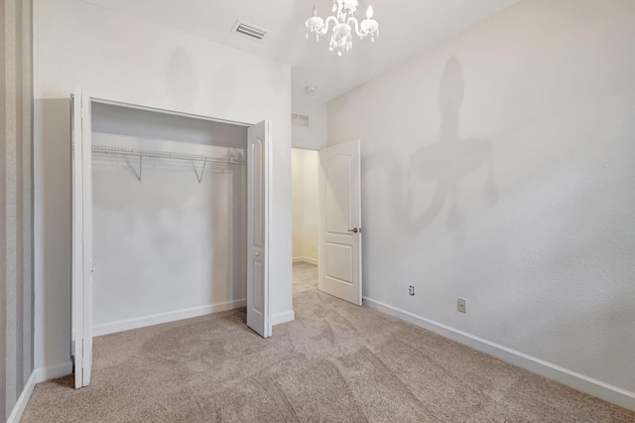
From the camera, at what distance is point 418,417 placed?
177 centimetres

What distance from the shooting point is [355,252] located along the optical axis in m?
3.85

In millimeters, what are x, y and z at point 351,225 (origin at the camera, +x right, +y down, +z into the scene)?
(470, 198, 3902)

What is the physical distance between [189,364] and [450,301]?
8.21ft

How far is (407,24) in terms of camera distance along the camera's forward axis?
2629 mm

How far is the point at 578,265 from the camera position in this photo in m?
2.07

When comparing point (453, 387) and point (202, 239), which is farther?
point (202, 239)

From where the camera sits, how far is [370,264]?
383cm

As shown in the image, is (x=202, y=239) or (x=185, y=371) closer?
(x=185, y=371)

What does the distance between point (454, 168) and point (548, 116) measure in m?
0.81

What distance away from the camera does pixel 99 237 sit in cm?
297

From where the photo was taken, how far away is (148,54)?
2.61 m

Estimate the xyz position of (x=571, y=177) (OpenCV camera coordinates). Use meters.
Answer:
(1.89, -0.25, 2.10)

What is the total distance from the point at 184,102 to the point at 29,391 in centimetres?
254

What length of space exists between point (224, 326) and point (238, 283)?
0.68 metres

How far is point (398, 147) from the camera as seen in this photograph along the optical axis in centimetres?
343

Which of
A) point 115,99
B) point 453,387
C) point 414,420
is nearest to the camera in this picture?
point 414,420

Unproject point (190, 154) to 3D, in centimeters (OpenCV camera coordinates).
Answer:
(-155, -69, 345)

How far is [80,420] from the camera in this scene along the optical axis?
1.75 m

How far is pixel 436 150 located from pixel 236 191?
2.47 metres

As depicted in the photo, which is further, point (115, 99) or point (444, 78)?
point (444, 78)

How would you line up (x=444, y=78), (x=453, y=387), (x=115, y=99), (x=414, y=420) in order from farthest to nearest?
(x=444, y=78)
(x=115, y=99)
(x=453, y=387)
(x=414, y=420)

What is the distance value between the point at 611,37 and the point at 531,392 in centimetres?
253
